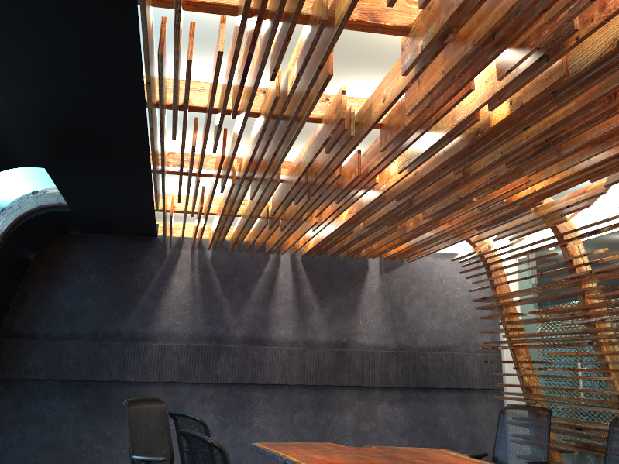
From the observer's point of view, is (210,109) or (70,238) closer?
(210,109)

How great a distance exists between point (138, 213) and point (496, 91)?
484cm

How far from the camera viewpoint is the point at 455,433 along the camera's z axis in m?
9.35

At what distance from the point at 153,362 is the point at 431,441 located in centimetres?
370

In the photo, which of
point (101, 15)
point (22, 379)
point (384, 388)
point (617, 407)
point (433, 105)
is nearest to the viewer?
point (101, 15)

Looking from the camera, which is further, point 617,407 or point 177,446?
point 177,446

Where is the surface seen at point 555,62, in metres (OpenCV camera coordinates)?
(1.15, -0.79, 3.09)

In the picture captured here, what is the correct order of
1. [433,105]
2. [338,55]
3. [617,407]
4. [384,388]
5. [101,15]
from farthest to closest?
[384,388] → [617,407] → [338,55] → [433,105] → [101,15]

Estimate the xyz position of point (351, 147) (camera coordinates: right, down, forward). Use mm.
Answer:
(280, -564, 4515)

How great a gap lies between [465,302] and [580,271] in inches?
131

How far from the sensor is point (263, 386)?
29.4ft

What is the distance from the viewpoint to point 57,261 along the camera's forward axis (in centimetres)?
873

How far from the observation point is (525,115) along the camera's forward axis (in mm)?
3869

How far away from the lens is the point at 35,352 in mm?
8492

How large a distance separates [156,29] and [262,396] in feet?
18.9

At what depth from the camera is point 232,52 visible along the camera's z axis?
3.19 m

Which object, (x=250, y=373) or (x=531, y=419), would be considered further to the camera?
(x=250, y=373)

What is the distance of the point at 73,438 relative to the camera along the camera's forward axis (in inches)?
333

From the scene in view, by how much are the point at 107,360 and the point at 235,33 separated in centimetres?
646

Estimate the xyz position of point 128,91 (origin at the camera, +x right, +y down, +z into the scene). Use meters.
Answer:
(-1.06, -0.82, 3.93)

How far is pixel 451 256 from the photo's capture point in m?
9.77

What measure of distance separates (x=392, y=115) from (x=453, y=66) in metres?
1.15

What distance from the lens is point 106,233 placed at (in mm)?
8835
